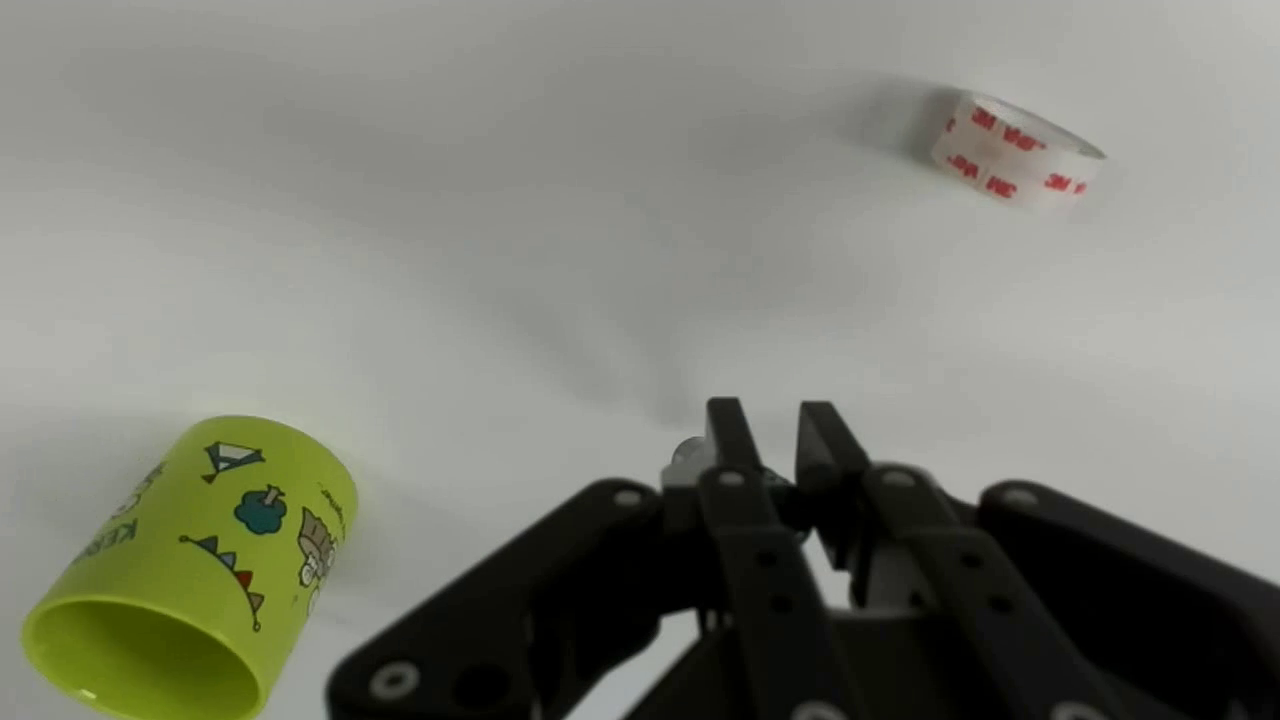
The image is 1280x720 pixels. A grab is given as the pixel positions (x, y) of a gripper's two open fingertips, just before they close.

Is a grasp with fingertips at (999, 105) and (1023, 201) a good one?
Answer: No

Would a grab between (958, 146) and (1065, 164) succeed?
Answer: No

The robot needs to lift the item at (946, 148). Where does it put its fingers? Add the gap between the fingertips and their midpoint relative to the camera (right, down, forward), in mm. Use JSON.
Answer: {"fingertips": [[965, 212], [1055, 88]], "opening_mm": 44, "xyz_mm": [116, -67, 234]}

